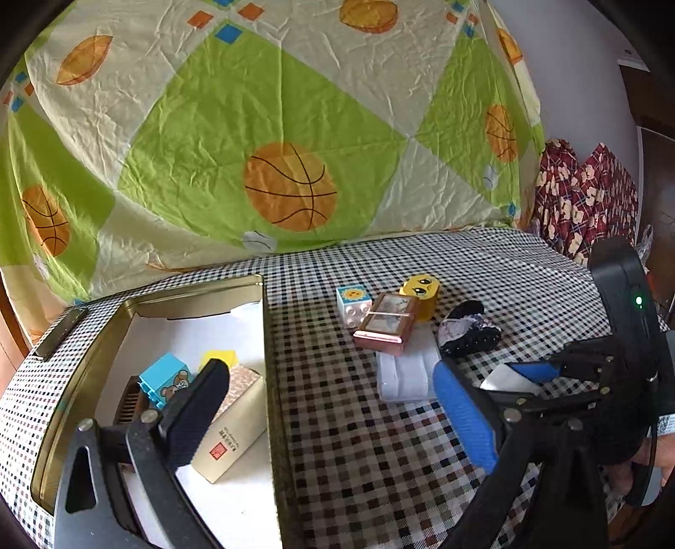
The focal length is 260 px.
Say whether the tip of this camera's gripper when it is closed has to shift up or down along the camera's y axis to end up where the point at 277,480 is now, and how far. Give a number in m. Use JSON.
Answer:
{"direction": "down", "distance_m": 0.054}

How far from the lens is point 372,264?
42.0 centimetres

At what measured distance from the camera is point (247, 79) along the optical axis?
0.969ft

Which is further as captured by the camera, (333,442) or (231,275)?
(231,275)

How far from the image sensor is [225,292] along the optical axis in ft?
0.968

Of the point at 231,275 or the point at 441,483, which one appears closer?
the point at 441,483

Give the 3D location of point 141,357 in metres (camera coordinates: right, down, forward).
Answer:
(-0.209, 0.076, 0.223)

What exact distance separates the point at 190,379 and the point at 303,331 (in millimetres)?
131

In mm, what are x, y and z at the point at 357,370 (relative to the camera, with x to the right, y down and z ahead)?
(25, 73, 222)

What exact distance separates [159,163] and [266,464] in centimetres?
42.8

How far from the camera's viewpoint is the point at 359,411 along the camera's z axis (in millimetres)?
180

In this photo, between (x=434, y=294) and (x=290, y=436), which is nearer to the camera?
(x=290, y=436)

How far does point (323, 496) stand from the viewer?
0.121 metres

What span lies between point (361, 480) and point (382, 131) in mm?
495

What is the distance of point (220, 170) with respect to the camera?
35.4cm

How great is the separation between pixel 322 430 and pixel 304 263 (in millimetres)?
304

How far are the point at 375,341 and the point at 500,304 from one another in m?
0.212

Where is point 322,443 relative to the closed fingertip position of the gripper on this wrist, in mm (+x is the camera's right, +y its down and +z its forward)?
(-5, 73, 27)

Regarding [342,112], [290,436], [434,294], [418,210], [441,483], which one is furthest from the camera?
[418,210]

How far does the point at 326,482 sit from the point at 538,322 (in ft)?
0.976

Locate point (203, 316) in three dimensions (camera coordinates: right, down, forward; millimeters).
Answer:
(-163, 36, 302)

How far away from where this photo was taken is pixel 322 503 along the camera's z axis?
0.117 metres

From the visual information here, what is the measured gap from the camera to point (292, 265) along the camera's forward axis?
433 mm

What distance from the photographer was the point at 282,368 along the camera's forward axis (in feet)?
0.748

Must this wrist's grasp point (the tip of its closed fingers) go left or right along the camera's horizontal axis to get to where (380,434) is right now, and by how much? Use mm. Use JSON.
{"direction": "right", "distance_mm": 36}

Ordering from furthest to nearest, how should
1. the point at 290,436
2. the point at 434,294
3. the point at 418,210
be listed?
1. the point at 418,210
2. the point at 434,294
3. the point at 290,436

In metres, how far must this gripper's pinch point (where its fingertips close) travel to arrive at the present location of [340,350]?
0.119
